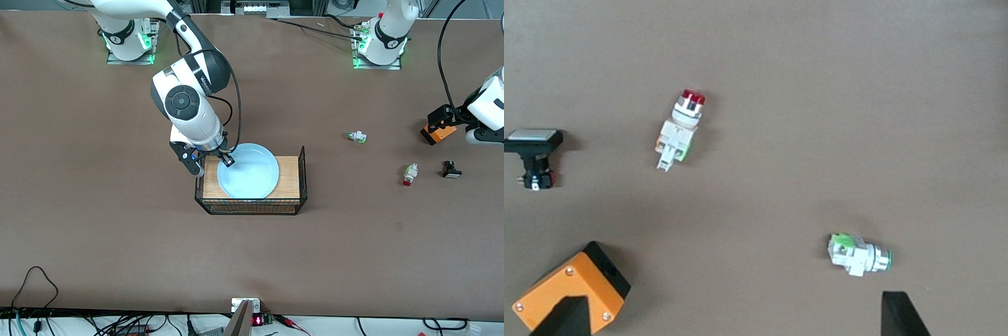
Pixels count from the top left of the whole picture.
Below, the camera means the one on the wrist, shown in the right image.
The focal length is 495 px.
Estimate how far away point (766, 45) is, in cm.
50.8
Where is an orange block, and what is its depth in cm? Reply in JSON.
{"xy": [569, 285], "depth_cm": 48.4}
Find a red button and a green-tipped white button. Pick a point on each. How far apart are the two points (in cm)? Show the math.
Red button: at (680, 128), depth ≈ 49.2 cm
Green-tipped white button: at (858, 253), depth ≈ 51.0 cm
Offset in the image plane ≈ 22.3 cm
Depth offset = 51.0 − 49.2 = 1.8 cm
Distance = √(offset in the image plane² + depth offset²) = √(22.3² + 1.8²) = 22.4 cm
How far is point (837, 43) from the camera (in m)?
0.51
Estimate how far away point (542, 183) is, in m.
0.52
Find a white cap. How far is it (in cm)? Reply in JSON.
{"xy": [531, 153], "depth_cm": 49.2}
